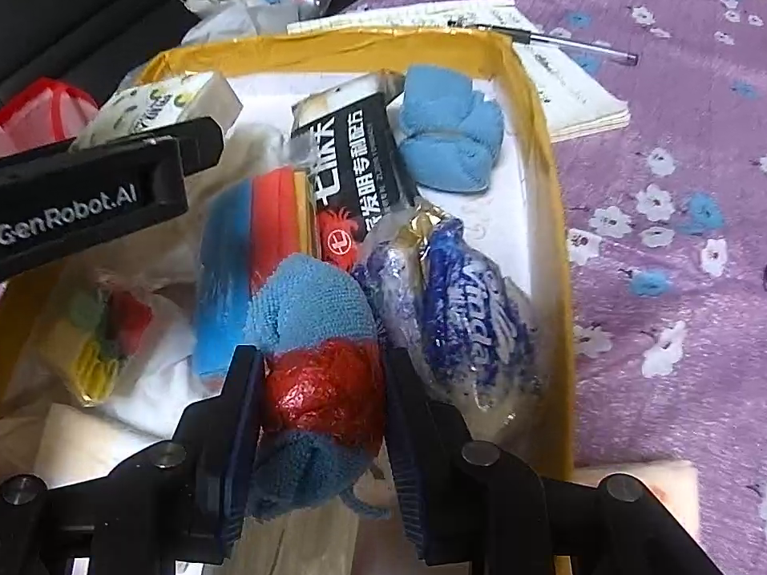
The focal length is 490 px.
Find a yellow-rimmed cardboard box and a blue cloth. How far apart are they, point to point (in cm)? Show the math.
Yellow-rimmed cardboard box: at (476, 53), depth ≈ 26.2 cm
Blue cloth: at (454, 129), depth ≈ 21.5 cm
Offset in the image plane ≈ 6.5 cm
Depth offset = 26.2 - 21.5 = 4.7 cm
Total distance = √(offset in the image plane² + depth offset²) = √(6.5² + 4.7²) = 8.0 cm
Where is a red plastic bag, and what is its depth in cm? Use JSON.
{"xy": [49, 111], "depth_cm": 55.4}
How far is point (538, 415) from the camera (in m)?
0.134
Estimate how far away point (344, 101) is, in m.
0.227
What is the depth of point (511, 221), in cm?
21.7
